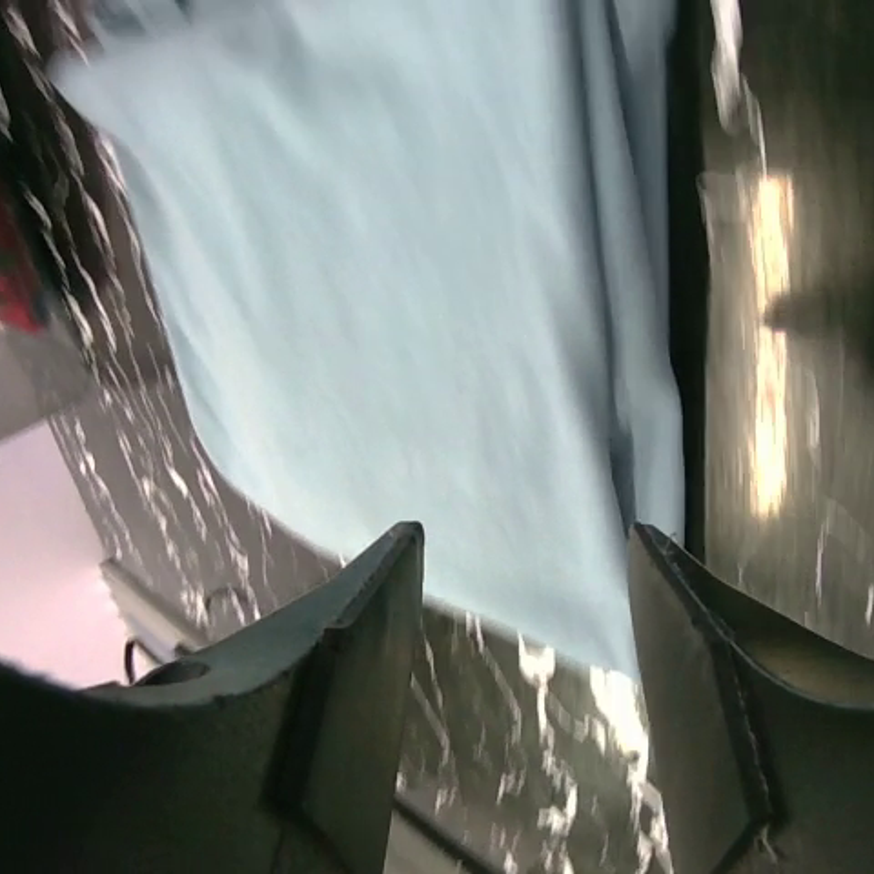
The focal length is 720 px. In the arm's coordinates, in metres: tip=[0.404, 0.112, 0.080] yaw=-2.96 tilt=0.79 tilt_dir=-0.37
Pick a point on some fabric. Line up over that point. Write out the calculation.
Fabric: pixel (401, 199)
Spot straight below the gripper: (676, 432)
Error right in the image ≈ -0.082 m
Error up in the image ≈ 0.054 m
Image right, in the arm's axes = (cos(yaw), sin(yaw)) = (cos(-2.96), sin(-2.96)) = (-0.984, -0.181)
Image up, in the arm's axes = (-sin(yaw), cos(yaw)) = (0.181, -0.984)
Move = error right × image right + error up × image up = -0.082 × (-0.984, -0.181) + 0.054 × (0.181, -0.984) = (0.090, -0.038) m
New position = tip + move = (0.404, 0.112) + (0.090, -0.038) = (0.494, 0.074) m
Distance to move = √(0.090² + (-0.038)²) = 0.098 m
Lined up to begin with (within 0.02 m)? 0.098 ≥ 0.02, so no
